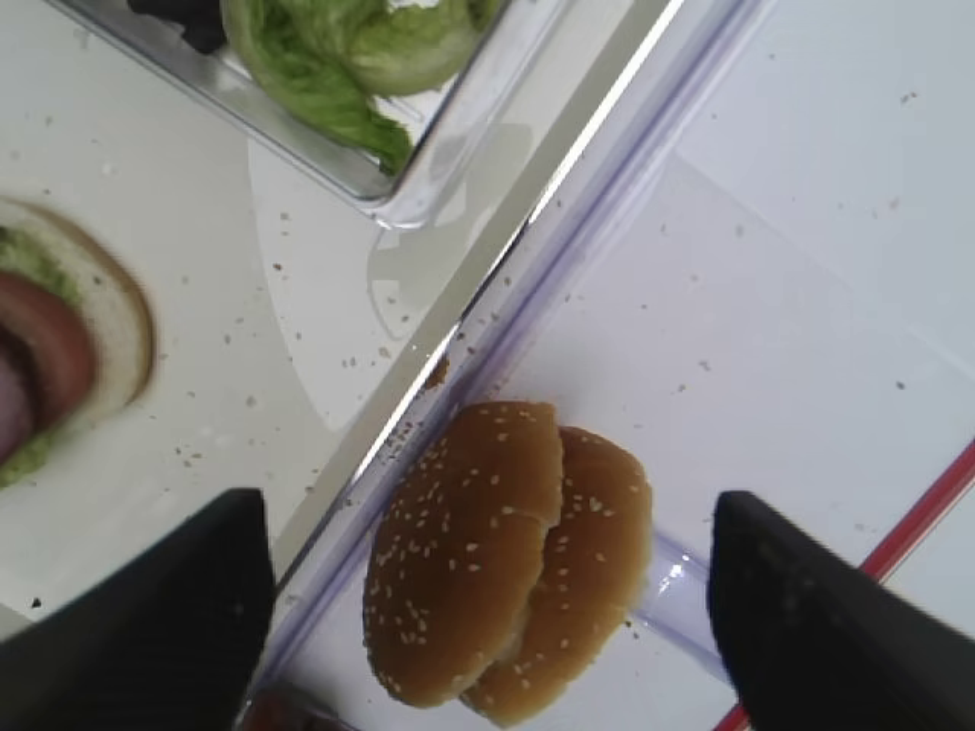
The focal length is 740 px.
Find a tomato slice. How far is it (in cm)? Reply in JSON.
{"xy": [35, 316], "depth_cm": 23.5}
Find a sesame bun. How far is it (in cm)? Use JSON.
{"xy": [454, 564], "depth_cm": 18.7}
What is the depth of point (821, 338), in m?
0.26
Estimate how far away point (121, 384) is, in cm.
25.6
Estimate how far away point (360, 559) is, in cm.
28.7
